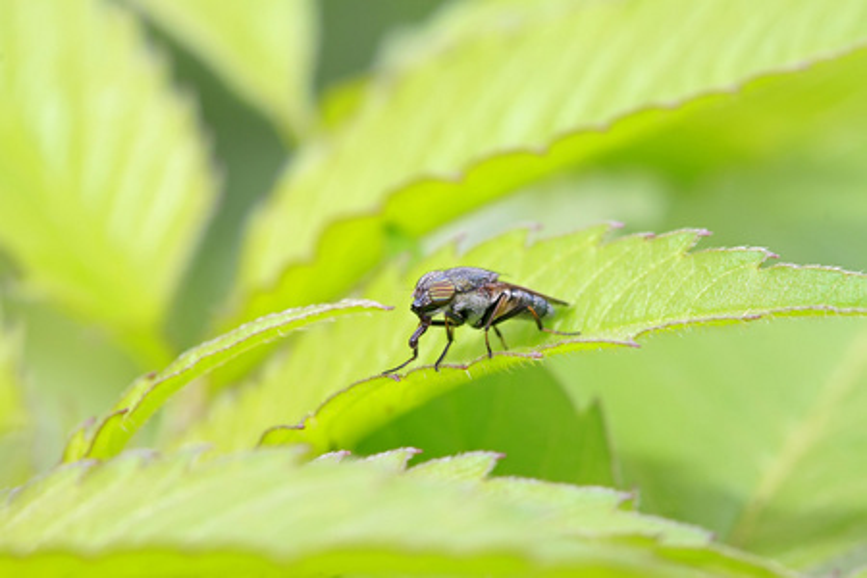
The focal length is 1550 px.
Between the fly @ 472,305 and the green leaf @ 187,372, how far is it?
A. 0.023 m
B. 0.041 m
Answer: A. 0.023 m
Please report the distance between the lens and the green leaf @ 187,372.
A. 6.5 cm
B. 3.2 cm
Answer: A. 6.5 cm
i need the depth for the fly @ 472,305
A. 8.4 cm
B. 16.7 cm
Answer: A. 8.4 cm
